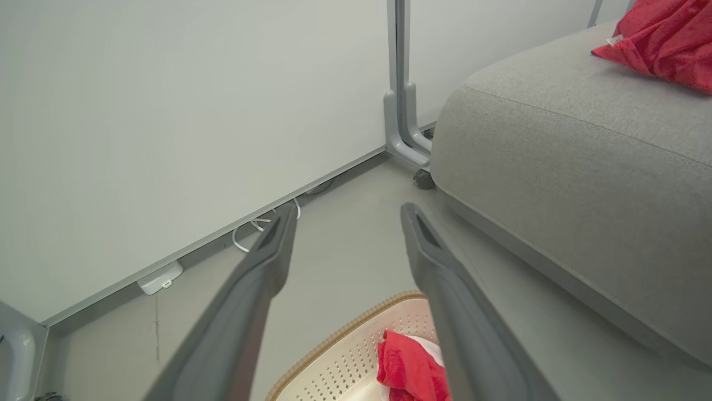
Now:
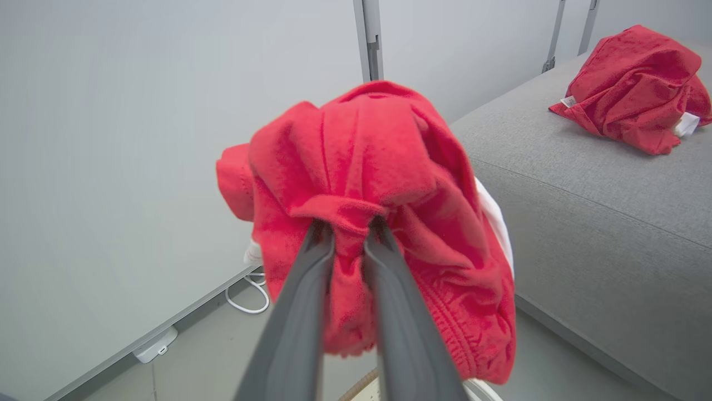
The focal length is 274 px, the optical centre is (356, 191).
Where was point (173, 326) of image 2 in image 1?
[178, 261]
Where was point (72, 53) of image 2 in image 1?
out of view
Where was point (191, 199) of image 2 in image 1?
[200, 129]
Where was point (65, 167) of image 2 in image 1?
[72, 76]
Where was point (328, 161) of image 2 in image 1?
moved
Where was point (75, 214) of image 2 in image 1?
[82, 129]
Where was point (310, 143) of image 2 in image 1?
moved
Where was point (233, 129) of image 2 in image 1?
[246, 57]
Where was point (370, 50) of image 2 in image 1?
out of view
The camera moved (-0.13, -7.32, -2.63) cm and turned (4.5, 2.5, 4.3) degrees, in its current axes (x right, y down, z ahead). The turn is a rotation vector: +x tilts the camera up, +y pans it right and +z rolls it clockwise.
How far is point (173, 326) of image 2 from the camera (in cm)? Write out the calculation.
Same point in image 1: (178, 261)
Lens distortion: small
With the camera's turn undone = (178, 261) rotated by (-4.5, -2.5, -4.3) degrees = (162, 301)
Shift in y = 301 - 326 = -25 px
Pixels from centre = 301 - 191 = 110 px
Depth = (focal length * move down - pixels from centre * move ahead) / shift = (274 * (-7.32) - 110 * (-2.63)) / (-25) = (-2005.68 - (-289.3)) / (-25) = -1716.38 / (-25) = 68.7 cm
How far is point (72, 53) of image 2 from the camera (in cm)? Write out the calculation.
Same point in image 1: out of view, so can't triangulate
Estimated depth ≈ 36.5 cm
